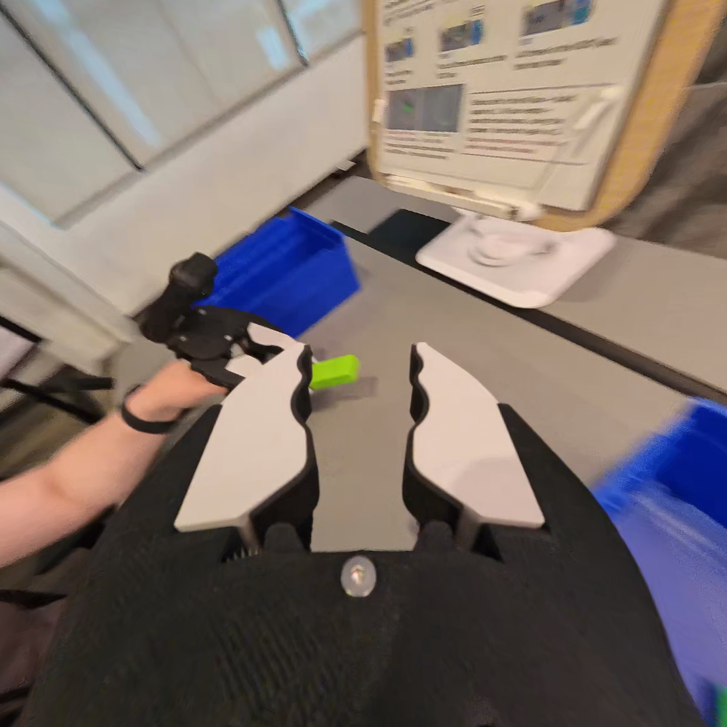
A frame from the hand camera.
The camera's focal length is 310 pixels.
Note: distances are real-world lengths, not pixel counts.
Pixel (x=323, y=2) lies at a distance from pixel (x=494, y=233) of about 321 centimeters.
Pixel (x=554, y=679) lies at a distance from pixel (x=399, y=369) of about 36 centimeters.
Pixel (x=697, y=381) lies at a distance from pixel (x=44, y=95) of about 319 centimeters.
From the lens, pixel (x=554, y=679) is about 4 centimeters away.
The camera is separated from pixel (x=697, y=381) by 27 centimeters.
